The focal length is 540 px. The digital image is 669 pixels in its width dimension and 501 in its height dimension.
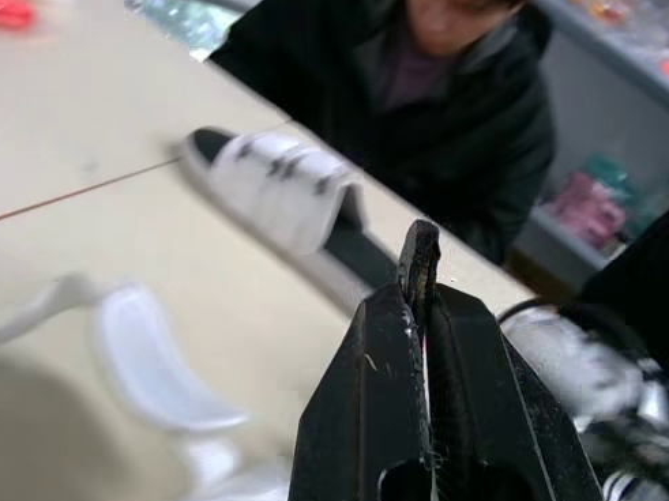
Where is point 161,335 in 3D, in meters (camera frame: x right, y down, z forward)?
(-0.069, 0.034, 0.218)

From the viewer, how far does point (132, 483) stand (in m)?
0.209

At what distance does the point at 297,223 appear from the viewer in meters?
0.407

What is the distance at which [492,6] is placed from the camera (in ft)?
2.374

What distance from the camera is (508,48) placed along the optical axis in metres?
0.853

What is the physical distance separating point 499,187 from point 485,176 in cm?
2.9

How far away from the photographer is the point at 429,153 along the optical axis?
893mm

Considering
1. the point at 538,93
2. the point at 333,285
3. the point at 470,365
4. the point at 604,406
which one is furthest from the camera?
the point at 538,93

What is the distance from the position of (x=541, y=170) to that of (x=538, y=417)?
0.909 metres

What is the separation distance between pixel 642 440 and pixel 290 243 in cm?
27.2

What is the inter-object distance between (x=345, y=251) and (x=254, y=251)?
0.072 meters

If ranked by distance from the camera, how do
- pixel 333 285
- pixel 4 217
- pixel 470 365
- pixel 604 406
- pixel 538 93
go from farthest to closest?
pixel 538 93 → pixel 333 285 → pixel 4 217 → pixel 604 406 → pixel 470 365

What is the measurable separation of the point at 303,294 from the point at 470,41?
0.606 meters

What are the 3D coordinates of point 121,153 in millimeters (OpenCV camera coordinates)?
(-158, -72, 409)

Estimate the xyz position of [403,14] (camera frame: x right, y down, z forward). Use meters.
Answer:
(0.110, -0.373, 0.848)

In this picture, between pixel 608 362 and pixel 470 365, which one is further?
pixel 608 362

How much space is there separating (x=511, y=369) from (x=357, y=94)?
861 mm

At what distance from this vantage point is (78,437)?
0.213 metres

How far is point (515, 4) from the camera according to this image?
723 millimetres

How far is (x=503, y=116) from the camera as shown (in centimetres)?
85.7

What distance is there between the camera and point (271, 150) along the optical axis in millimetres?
415

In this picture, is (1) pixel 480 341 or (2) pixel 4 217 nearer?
(1) pixel 480 341

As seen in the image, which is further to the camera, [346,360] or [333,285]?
[333,285]
